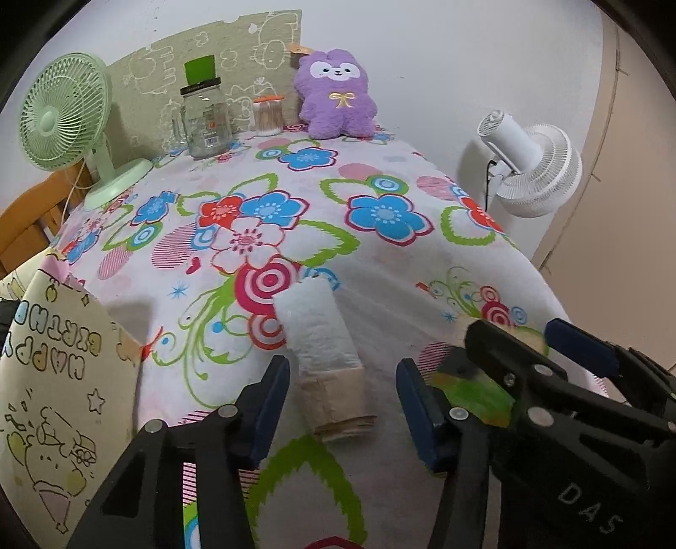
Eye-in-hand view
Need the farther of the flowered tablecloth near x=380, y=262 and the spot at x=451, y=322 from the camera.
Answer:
The flowered tablecloth near x=380, y=262.
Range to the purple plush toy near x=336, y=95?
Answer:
Around 34.0 cm.
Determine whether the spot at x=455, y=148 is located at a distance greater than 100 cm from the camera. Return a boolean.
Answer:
False
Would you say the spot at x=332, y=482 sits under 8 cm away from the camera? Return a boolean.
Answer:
False
